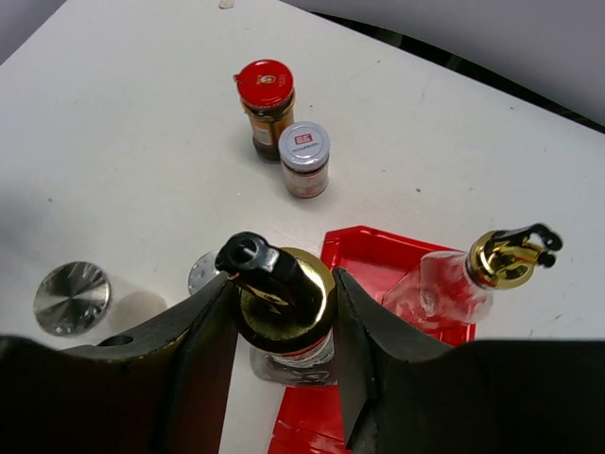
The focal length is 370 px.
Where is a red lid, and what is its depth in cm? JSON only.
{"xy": [266, 82], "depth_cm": 42.0}
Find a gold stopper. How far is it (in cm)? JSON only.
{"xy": [503, 257], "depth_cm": 20.5}
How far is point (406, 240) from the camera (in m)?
0.414
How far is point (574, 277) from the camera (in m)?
0.471
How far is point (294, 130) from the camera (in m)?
0.446
